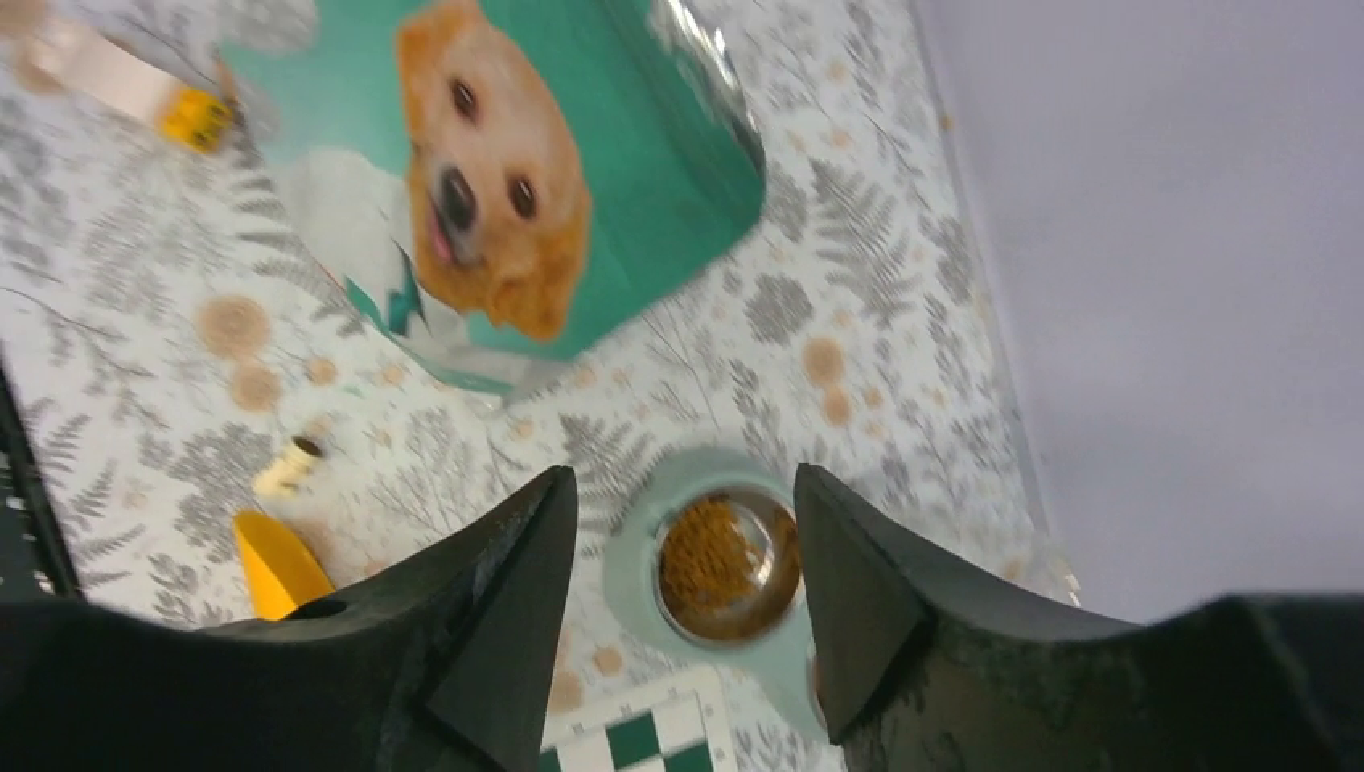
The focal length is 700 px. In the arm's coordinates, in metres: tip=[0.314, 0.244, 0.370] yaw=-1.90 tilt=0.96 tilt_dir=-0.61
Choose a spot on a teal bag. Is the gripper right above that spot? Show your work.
Teal bag: pixel (499, 245)
Spot straight below the gripper: (501, 438)
Offset right in the image ≈ -0.027 m
Offset up in the image ≈ 0.074 m
Image right, in the arm's axes = (cos(yaw), sin(yaw)) = (cos(-1.90), sin(-1.90)) = (-0.323, -0.946)
Image up, in the arm's axes = (-sin(yaw), cos(yaw)) = (0.946, -0.323)
Move = offset right × image right + offset up × image up = -0.027 × (-0.323, -0.946) + 0.074 × (0.946, -0.323) = (0.079, 0.002) m
New position = tip + move = (0.314, 0.244) + (0.079, 0.002) = (0.393, 0.246) m
Length of the move = √(0.079² + 0.002²) = 0.079 m
Lined up (within 0.02 m)? 0.079 ≥ 0.02, so no
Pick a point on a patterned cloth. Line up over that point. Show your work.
Patterned cloth: pixel (192, 349)
Spot straight below the gripper: (501, 438)
Offset right in the image ≈ -0.187 m
Offset up in the image ≈ 0.059 m
Image right, in the arm's axes = (cos(yaw), sin(yaw)) = (cos(-1.90), sin(-1.90)) = (-0.323, -0.946)
Image up, in the arm's axes = (-sin(yaw), cos(yaw)) = (0.946, -0.323)
Move = offset right × image right + offset up × image up = -0.187 × (-0.323, -0.946) + 0.059 × (0.946, -0.323) = (0.116, 0.158) m
New position = tip + move = (0.314, 0.244) + (0.116, 0.158) = (0.430, 0.402) m
Length of the move = √(0.116² + 0.158²) = 0.196 m
Lined up before moving (within 0.02 m)? 0.196 ≥ 0.02, so no
